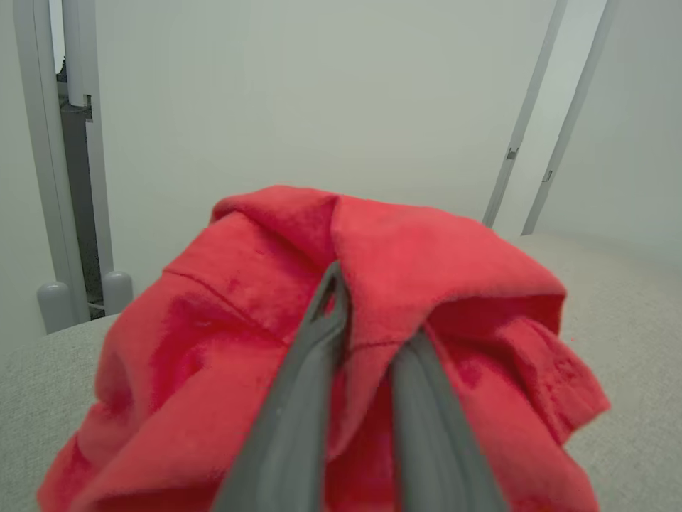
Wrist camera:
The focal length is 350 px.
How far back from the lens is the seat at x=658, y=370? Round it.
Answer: 12 in.
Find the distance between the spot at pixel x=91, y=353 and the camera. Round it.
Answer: 11 in.
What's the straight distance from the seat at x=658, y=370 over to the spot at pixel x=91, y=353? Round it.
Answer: 19 in.
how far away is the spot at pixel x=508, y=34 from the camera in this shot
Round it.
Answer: 34 in.
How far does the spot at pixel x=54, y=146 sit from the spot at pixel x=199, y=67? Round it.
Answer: 9 in.
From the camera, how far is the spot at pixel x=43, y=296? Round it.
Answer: 20 in.
